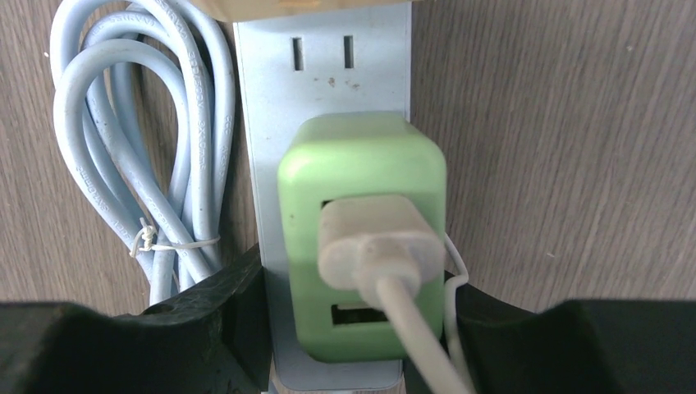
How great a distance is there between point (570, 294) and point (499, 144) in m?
0.075

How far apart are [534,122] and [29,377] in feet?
0.482

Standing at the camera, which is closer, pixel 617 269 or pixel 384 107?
pixel 384 107

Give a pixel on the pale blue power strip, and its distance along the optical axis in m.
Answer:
[345, 82], 0.095 m

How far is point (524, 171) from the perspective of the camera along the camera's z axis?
5.39 inches

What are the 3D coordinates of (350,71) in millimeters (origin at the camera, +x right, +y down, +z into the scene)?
(2, -34, 94)

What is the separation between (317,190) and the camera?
0.243ft

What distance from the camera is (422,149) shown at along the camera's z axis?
0.236 feet

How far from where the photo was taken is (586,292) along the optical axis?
0.152m

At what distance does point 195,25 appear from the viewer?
0.411 ft

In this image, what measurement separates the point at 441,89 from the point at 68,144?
0.427ft

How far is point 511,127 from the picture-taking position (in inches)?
5.20

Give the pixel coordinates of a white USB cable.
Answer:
(373, 247)

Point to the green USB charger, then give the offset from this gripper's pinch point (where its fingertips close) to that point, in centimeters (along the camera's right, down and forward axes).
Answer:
[362,181], offset (0.7, -2.2, -7.6)

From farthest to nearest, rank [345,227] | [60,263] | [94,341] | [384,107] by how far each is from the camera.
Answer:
[60,263]
[384,107]
[345,227]
[94,341]

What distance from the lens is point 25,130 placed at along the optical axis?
149 millimetres

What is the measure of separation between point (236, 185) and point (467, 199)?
0.312ft

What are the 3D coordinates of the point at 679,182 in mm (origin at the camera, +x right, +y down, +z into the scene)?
(127, -7, 133)

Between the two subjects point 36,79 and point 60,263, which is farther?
point 60,263

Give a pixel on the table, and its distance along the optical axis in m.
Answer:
(558, 123), 0.130 m

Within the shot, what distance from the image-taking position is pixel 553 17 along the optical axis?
11.9 centimetres
